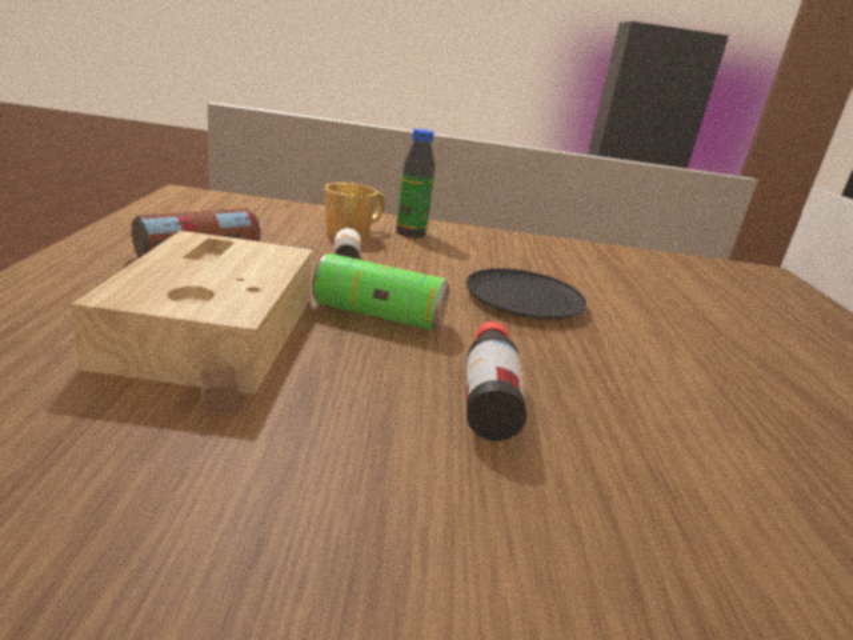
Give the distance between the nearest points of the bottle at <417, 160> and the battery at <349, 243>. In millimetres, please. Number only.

114

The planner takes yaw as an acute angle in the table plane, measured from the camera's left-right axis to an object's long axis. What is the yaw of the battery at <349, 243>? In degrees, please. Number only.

84

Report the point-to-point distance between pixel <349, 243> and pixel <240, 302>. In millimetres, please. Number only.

259

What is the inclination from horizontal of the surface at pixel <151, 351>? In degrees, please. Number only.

90

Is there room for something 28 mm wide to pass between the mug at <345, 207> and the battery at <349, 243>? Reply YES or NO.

YES.

